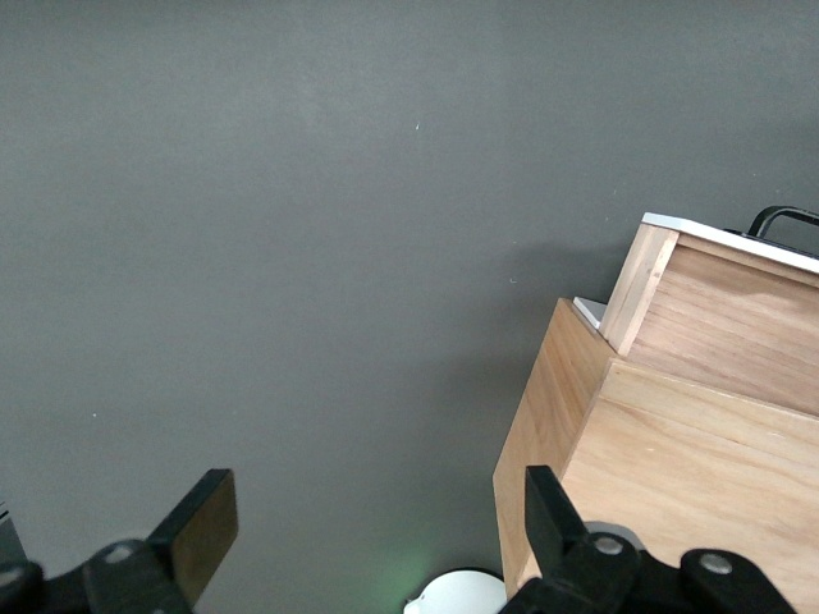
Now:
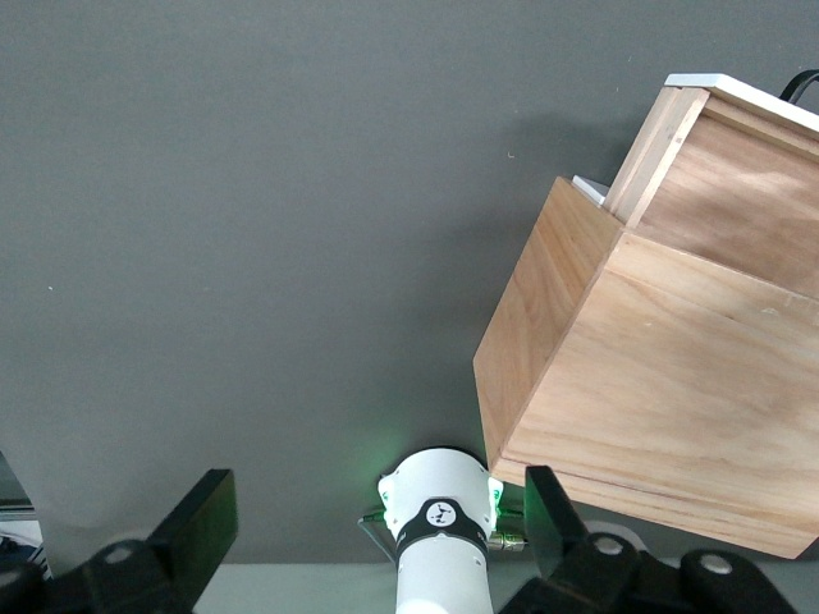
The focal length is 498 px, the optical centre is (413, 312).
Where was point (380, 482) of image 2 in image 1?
[406, 608]
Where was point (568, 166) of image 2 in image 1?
[569, 288]
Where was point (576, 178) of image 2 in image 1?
[576, 300]
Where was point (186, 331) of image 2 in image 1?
[214, 454]
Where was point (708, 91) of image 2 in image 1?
[677, 232]
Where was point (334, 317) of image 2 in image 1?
[354, 437]
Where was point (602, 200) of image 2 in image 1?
[597, 324]
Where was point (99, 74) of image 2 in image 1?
[148, 231]
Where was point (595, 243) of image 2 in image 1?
[591, 370]
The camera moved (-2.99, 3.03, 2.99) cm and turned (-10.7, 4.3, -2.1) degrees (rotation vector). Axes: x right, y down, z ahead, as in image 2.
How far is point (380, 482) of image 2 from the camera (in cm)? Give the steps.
Same point in image 1: (406, 608)
Lens distortion: small
With the camera's turn undone = (406, 608) rotated by (10.7, -4.3, 2.1) degrees = (362, 493)
Disparity in x = 362 − 380 = -18 px
Pixels from centre = 362 − 413 = -51 px
Depth = (focal length × move right − pixels from centre × move ahead) / disparity = (498 × (-2.99) − (-51) × 2.99) / (-18) = (-1489.02 − (-152.49)) / (-18) = -1336.53 / (-18) = 74.3 cm
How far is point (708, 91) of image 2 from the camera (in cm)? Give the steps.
Same point in image 1: (677, 232)
Lens distortion: small
With the camera's turn undone = (677, 232) rotated by (10.7, -4.3, 2.1) degrees = (646, 147)
Disparity in x = 646 − 708 = -62 px
Pixels from centre = 646 − 413 = 233 px
Depth = (focal length × move right − pixels from centre × move ahead) / disparity = (498 × (-2.99) − 233 × 2.99) / (-62) = (-1489.02 − 696.67) / (-62) = -2185.69 / (-62) = 35.3 cm
